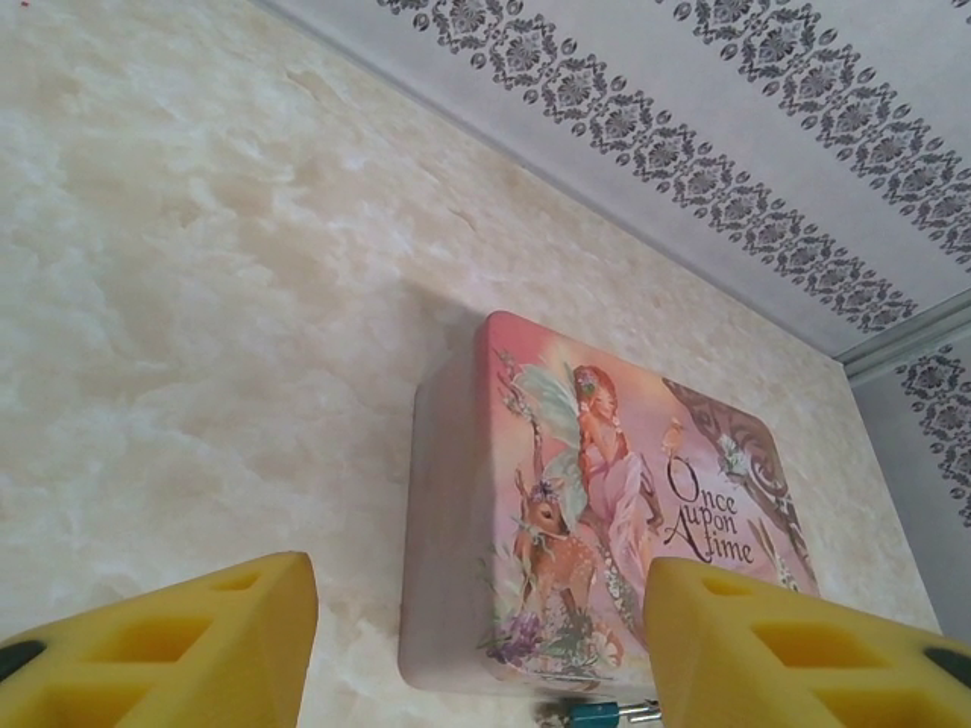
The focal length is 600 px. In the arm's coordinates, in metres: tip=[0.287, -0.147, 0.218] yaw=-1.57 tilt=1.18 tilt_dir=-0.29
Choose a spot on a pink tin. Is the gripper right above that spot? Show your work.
Pink tin: pixel (568, 466)
Going straight down, the gripper lands at: (174, 709)
Offset right in the image ≈ 0.131 m
Offset up in the image ≈ 0.107 m
Image right, in the arm's axes = (cos(yaw), sin(yaw)) = (cos(-1.57), sin(-1.57)) = (0.001, -1.000)
Image up, in the arm's axes = (-sin(yaw), cos(yaw)) = (1.000, 0.001)
Move = offset right · image right + offset up · image up = 0.131 · (0.001, -1.000) + 0.107 · (1.000, 0.001) = (0.107, -0.131) m
Target = tip + move = (0.287, -0.147) + (0.107, -0.131) = (0.394, -0.278) m
Distance to move = √(0.107² + (-0.131)²) = 0.169 m
Lined up (within 0.02 m)? 0.169 ≥ 0.02, so no
